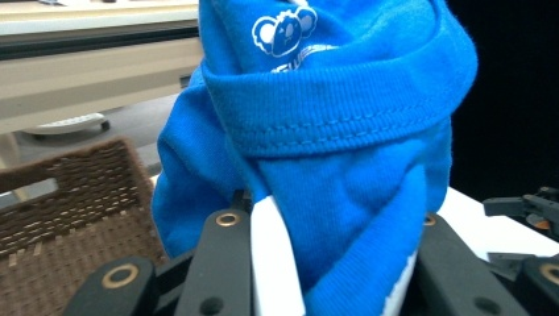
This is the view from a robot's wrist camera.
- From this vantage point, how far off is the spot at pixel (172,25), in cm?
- Roughly 125.2 cm.
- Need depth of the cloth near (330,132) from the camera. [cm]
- I'd say 6.8 cm.
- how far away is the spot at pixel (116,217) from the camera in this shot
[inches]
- About 16.3 in from the camera.
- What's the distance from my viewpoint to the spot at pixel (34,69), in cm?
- Somewhere near 106.8 cm.
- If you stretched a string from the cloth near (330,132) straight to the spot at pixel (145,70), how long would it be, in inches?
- I'd say 57.6 in.
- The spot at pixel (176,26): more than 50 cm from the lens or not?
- yes
